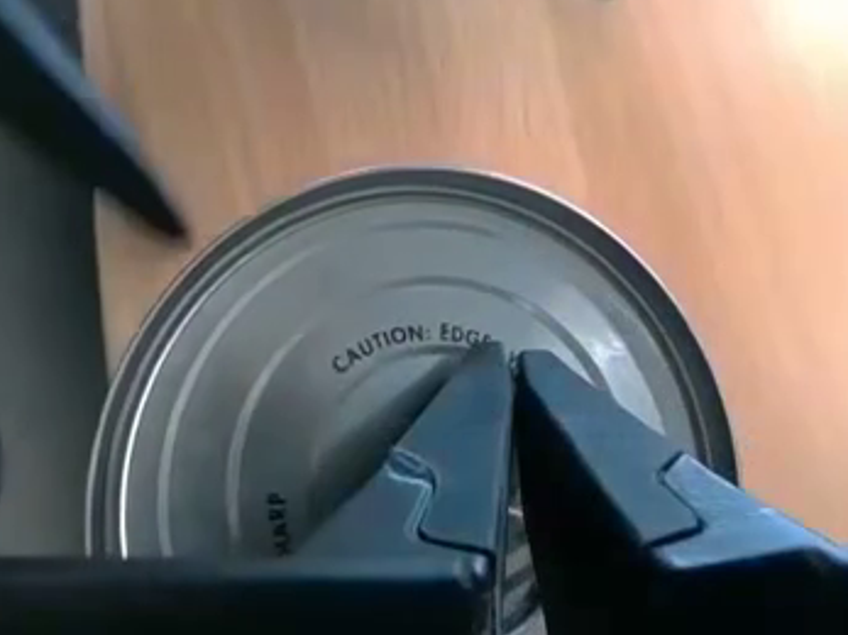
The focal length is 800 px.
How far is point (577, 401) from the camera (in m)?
0.087
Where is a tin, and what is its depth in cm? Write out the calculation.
Position in the image: (399, 264)
Endpoints: (108, 402), (671, 301)
Size in the image = √((671 - 108)² + (402 - 301)²) = 572 px
Physical size ≈ 7.7 cm
Distance from the camera = focal length × physical size / size in the image = 800 × 7.7 / 572 = 10.8 cm
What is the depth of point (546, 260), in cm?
11.1
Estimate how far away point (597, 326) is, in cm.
11.0
